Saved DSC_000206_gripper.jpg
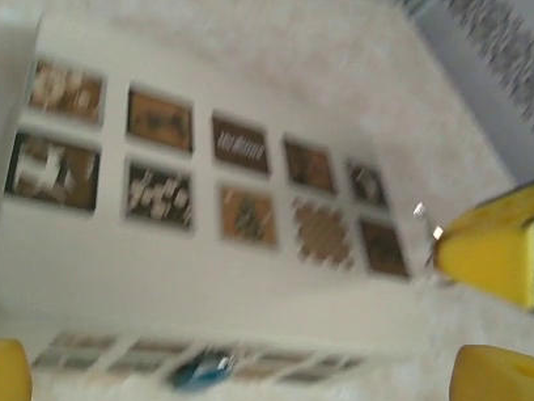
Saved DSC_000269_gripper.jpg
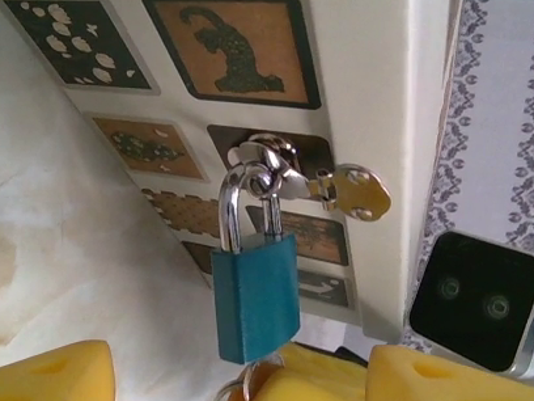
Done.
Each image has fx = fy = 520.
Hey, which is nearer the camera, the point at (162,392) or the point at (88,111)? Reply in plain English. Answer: It looks like the point at (88,111) is nearer.
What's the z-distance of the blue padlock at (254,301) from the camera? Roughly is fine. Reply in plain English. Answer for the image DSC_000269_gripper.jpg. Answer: It's about 0.12m away.
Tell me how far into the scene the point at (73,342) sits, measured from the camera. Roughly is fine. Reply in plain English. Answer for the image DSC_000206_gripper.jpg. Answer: About 0.22m.
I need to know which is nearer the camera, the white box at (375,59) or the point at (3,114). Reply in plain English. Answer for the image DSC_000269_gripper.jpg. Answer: It looks like the white box at (375,59) is nearer.
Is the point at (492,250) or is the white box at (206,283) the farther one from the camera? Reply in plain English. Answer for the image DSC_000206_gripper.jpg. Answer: The white box at (206,283), I'd say.
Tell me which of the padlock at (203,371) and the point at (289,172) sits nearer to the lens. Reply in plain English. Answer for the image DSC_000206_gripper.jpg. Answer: It looks like the padlock at (203,371) is nearer.
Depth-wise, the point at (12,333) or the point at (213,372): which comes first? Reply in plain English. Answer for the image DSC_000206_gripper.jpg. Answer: Going with the point at (12,333).
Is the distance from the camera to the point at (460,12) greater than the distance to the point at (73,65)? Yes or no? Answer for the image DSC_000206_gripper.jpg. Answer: Yes.
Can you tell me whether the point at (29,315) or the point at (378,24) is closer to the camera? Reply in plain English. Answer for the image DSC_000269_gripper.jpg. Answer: The point at (378,24) is nearer the lens.
